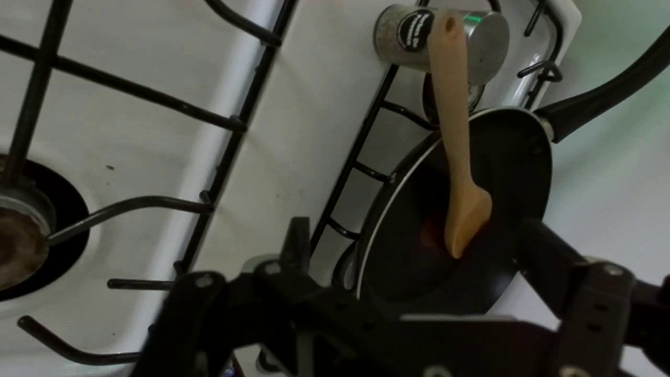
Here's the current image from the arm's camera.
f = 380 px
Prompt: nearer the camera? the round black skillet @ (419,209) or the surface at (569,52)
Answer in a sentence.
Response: The round black skillet @ (419,209) and the surface at (569,52) differ in depth, and the closer of them is the round black skillet @ (419,209).

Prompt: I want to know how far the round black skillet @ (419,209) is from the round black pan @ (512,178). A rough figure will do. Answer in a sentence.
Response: From the round black skillet @ (419,209) to the round black pan @ (512,178) it is 12 cm.

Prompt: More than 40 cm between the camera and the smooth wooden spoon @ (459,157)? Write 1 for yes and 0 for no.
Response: 0

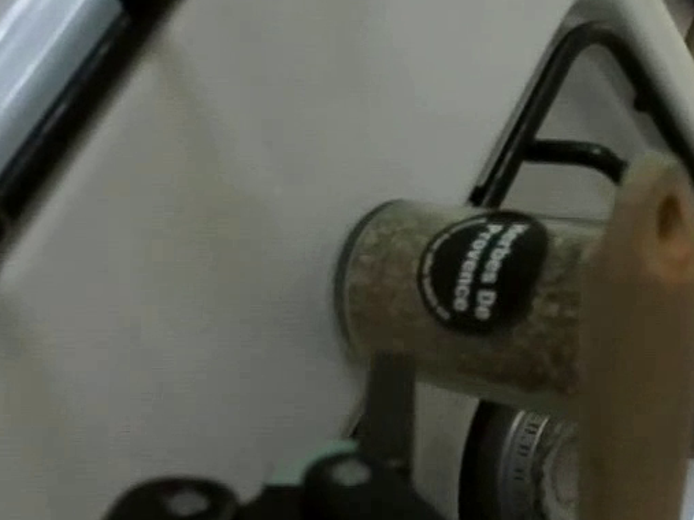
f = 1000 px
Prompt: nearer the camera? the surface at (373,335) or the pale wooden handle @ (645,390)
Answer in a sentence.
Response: The surface at (373,335) and the pale wooden handle @ (645,390) differ in depth, and the closer of them is the pale wooden handle @ (645,390).

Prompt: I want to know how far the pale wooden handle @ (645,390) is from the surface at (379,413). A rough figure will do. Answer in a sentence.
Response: From the pale wooden handle @ (645,390) to the surface at (379,413) it is 4 cm.

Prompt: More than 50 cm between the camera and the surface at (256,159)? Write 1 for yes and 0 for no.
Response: 0

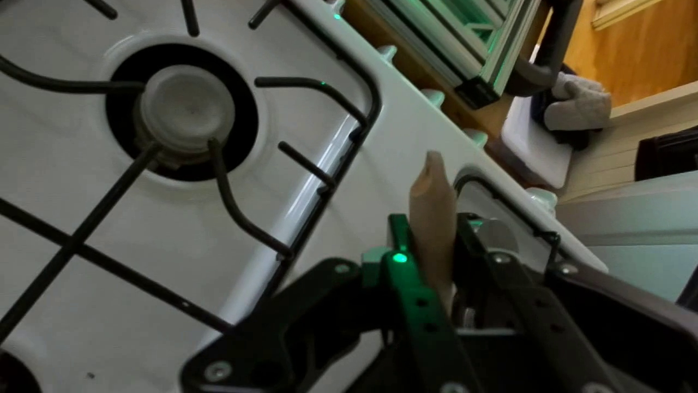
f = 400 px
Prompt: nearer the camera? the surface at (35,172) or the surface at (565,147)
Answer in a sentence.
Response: The surface at (35,172) and the surface at (565,147) differ in depth, and the closer of them is the surface at (35,172).

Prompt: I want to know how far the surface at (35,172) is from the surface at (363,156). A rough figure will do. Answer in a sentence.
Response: From the surface at (35,172) to the surface at (363,156) it is 22 cm.

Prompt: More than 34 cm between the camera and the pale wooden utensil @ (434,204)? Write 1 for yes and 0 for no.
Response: 0

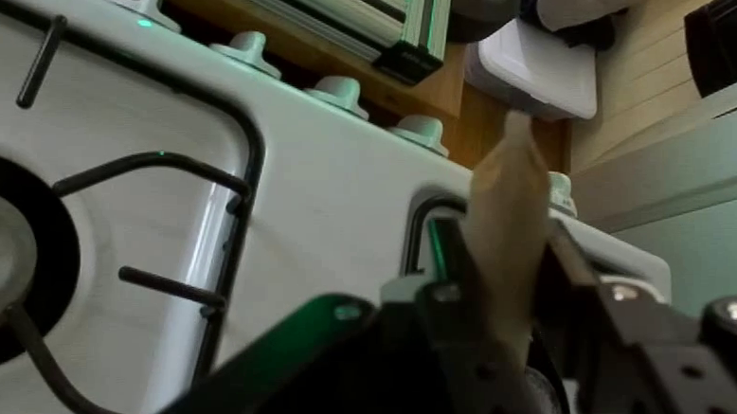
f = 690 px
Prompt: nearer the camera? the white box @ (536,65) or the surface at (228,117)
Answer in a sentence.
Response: The white box @ (536,65) and the surface at (228,117) differ in depth, and the closer of them is the surface at (228,117).

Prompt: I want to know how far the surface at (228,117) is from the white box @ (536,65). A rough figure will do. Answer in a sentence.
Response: From the surface at (228,117) to the white box @ (536,65) it is 148 cm.

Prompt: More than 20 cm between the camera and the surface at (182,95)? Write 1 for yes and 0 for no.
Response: 1

